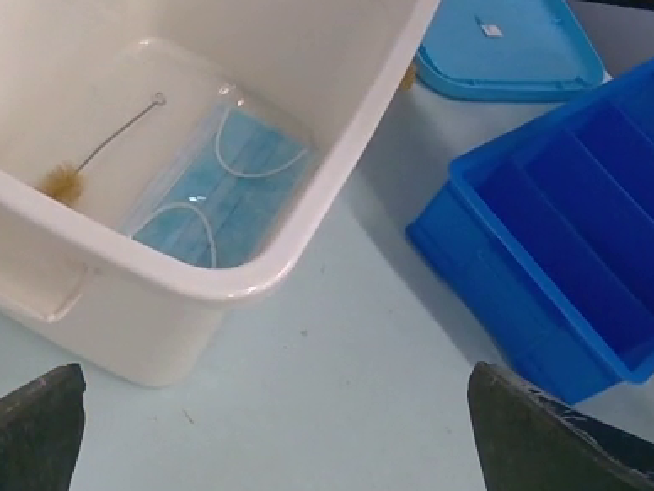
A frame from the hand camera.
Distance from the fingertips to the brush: 356 millimeters.
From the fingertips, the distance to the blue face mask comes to 393 millimeters.
